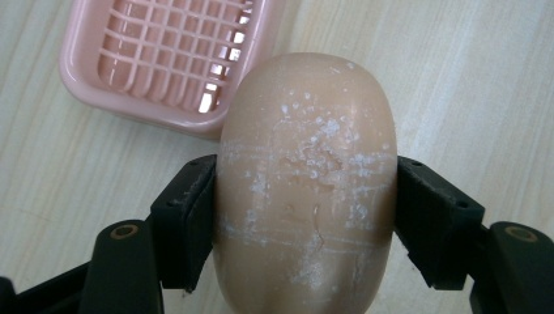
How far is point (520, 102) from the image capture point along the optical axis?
0.150m

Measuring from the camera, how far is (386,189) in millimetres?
79

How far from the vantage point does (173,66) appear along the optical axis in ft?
0.454

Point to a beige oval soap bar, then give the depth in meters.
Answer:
[307,183], 0.073 meters

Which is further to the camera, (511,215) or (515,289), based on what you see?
(511,215)

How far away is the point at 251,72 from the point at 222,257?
0.055 metres

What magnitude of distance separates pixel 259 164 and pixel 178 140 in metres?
0.093

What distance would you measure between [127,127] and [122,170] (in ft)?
0.078

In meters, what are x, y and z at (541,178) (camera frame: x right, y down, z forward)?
(0.140, 0.011, 0.149)

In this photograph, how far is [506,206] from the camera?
14.9cm

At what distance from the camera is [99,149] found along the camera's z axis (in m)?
0.154

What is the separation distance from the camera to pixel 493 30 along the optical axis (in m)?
0.151

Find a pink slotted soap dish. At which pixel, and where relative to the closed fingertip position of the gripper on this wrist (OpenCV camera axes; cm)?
[162,59], offset (-6.6, -5.6, 2.7)

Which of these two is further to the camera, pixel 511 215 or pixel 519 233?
pixel 511 215

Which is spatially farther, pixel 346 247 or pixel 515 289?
pixel 346 247

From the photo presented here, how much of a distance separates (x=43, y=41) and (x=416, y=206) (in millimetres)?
201

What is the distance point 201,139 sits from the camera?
149mm

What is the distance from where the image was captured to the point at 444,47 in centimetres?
15.1

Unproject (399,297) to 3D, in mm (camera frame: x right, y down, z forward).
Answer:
(65, 75, 150)
